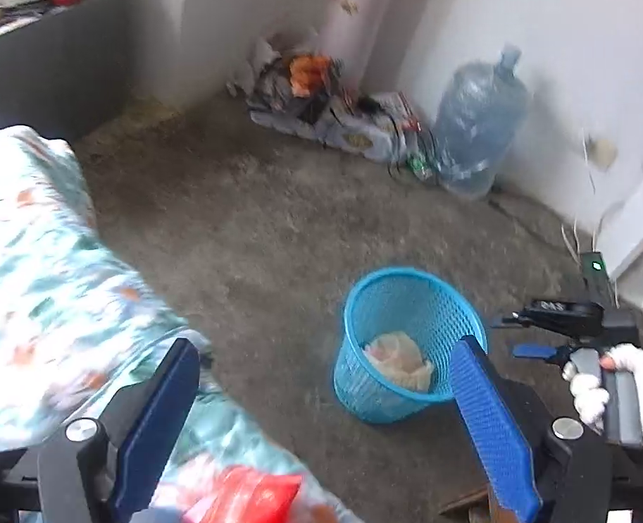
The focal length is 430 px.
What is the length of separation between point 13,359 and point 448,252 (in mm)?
1117

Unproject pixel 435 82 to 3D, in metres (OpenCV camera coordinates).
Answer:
(0.411, -0.638, 1.425)

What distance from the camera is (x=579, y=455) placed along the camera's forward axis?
67 millimetres

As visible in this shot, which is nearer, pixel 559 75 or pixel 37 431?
pixel 37 431

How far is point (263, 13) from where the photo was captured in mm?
1345

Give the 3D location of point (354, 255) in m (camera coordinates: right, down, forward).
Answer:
(0.083, -0.015, 1.091)

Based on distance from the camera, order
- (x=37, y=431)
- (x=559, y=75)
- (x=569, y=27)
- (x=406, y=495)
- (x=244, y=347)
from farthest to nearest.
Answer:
(x=559, y=75) > (x=569, y=27) > (x=244, y=347) > (x=406, y=495) > (x=37, y=431)

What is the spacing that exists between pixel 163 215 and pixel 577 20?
1.375 m

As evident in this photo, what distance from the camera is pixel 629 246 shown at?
1187 millimetres

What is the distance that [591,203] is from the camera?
139.1cm

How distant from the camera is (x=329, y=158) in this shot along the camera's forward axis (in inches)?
52.47

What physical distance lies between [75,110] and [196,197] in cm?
45.5

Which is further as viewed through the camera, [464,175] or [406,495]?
[464,175]

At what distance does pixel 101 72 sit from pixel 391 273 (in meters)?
0.973

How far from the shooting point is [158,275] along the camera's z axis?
0.907 metres

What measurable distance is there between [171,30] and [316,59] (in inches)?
17.89

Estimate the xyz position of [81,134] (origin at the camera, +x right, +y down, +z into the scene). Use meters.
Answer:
(-0.714, -0.366, 1.102)

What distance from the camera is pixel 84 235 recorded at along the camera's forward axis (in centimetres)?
32.3

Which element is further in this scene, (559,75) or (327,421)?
(559,75)

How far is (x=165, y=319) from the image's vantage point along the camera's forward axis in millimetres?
298

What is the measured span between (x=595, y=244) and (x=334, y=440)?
1.276 metres

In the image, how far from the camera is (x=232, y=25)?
1.255 meters

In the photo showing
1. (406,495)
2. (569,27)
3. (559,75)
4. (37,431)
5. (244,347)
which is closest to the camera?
(37,431)
